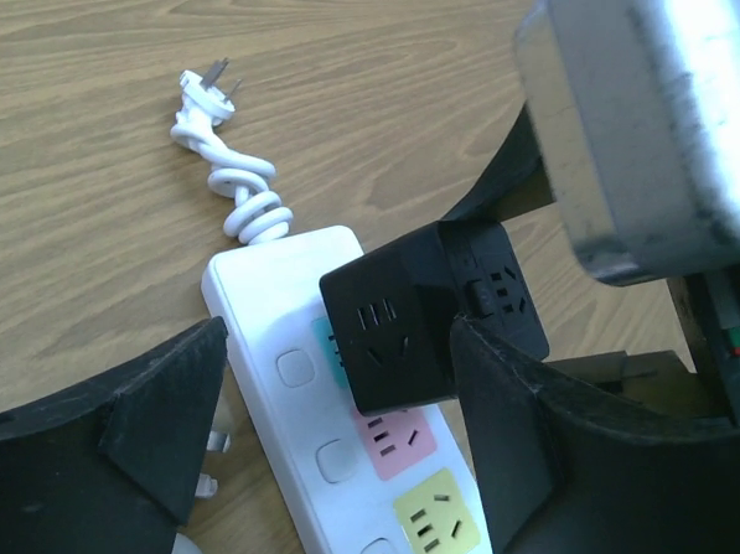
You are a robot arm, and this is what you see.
**Question:** Is the Euclidean distance from the gripper fingertips to the plug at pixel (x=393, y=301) greater than 4.6 centimeters?
**Answer:** No

**Question:** are your jaws right of the white power strip?
**Answer:** No

**Question:** To head to the plug, should the white power strip move down or up in the image?
**Answer:** up

